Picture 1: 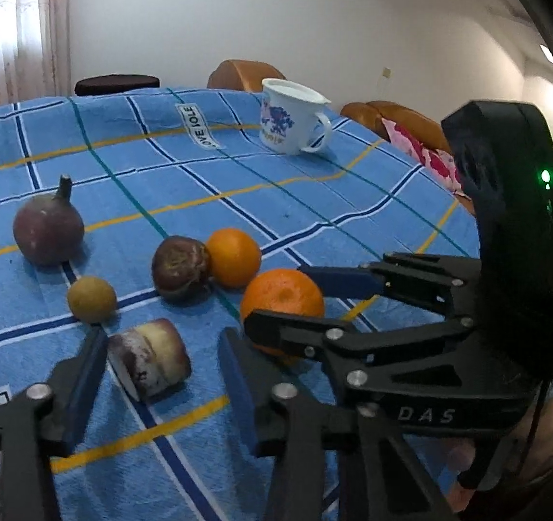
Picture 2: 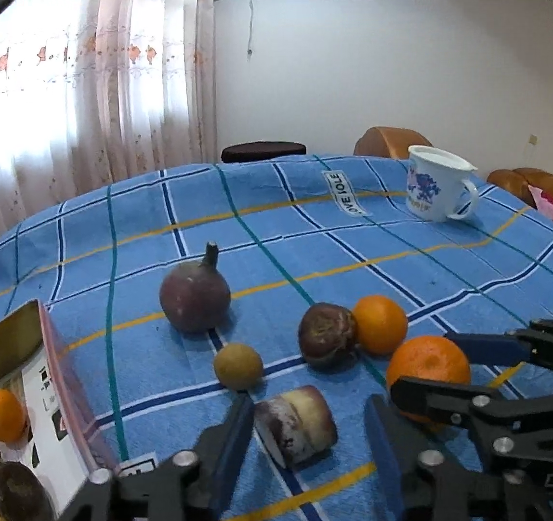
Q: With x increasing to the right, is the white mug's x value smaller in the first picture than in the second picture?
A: Yes
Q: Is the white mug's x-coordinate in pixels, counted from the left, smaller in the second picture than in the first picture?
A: No
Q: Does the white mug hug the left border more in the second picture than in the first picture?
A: No
